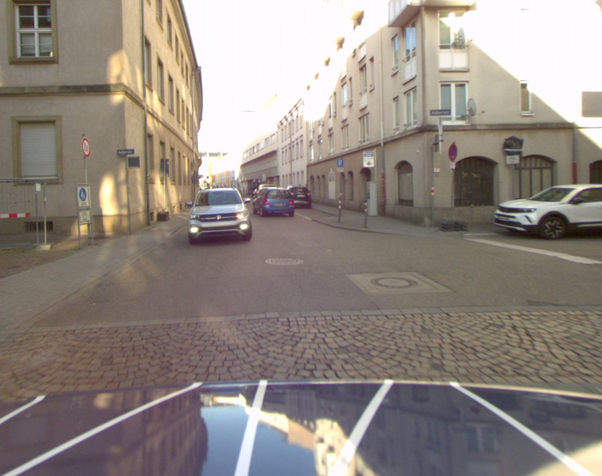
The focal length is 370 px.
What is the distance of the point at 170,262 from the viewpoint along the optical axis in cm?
849

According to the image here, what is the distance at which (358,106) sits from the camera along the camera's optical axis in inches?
801

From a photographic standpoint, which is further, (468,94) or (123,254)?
(468,94)

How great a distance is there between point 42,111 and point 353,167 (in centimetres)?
1578

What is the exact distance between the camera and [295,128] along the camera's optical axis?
134 feet

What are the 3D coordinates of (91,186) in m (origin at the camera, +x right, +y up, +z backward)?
(-7.35, 1.77, -12.18)

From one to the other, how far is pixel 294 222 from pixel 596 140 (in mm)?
11803

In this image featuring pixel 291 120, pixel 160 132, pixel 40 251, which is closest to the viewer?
pixel 40 251

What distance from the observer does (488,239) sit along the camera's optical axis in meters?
12.4

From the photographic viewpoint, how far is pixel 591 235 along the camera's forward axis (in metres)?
11.5

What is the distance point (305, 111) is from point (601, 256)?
95.7 feet

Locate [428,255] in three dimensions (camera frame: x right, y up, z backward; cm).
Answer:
(289, -37, -909)

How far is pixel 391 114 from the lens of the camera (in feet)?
53.3

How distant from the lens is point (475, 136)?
13847 mm

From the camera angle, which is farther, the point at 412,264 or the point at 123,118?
the point at 123,118

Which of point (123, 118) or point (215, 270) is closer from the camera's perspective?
point (215, 270)

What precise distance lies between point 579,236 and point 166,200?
1691 centimetres

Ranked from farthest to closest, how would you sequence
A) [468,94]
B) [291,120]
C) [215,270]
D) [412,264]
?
[291,120]
[468,94]
[412,264]
[215,270]

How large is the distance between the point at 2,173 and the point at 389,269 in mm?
12981

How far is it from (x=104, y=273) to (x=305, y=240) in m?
5.75

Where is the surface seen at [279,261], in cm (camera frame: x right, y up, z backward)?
(-52, -50, -839)

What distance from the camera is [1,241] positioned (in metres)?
11.8

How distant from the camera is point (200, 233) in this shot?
966cm
